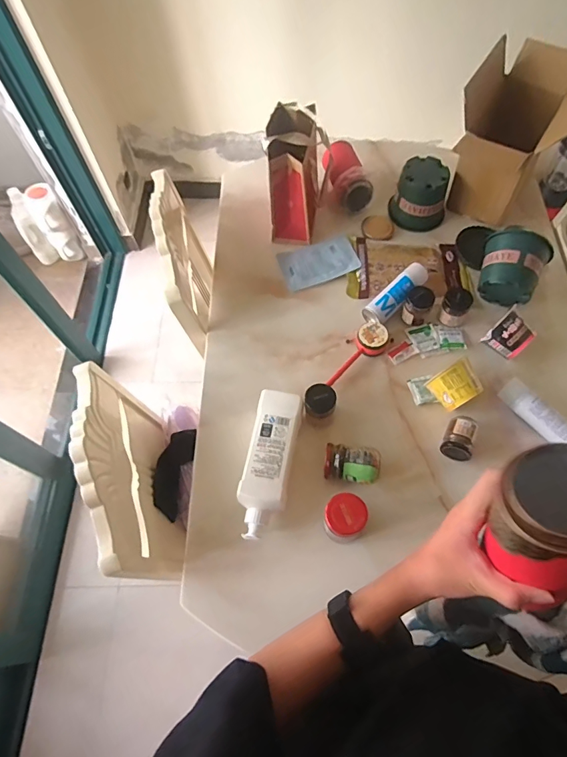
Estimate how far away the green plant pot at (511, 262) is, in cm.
90.4
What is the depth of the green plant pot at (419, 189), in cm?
103.1
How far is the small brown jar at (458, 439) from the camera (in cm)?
79.8
